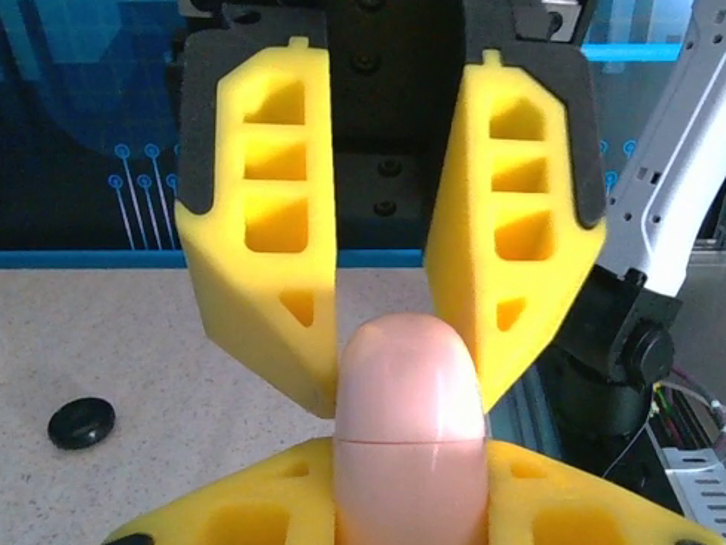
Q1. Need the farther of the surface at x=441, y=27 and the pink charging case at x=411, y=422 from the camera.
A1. The surface at x=441, y=27 lies farther out.

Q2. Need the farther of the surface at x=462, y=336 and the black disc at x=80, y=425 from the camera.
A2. The black disc at x=80, y=425 lies farther out.

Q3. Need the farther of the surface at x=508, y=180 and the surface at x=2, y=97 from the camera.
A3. The surface at x=2, y=97 lies farther out.

